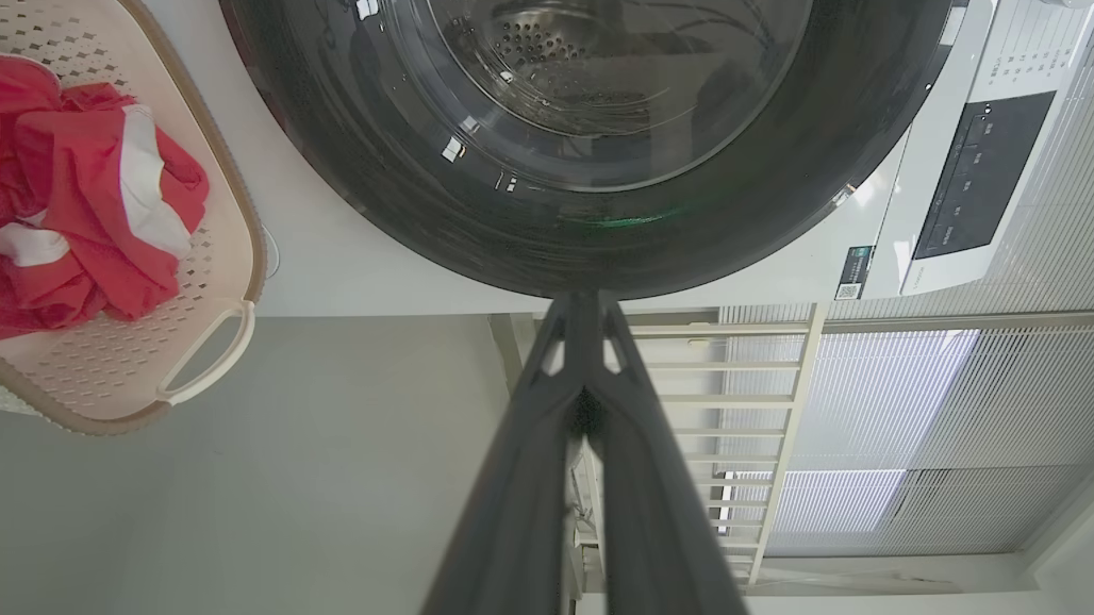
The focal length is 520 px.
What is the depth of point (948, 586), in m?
2.818
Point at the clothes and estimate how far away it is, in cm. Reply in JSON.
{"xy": [39, 188], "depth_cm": 32.6}
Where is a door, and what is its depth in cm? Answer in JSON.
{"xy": [860, 62], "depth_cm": 35.3}
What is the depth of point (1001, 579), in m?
2.829
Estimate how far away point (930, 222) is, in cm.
46.9
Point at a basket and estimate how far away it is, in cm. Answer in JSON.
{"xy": [220, 188], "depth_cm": 45.7}
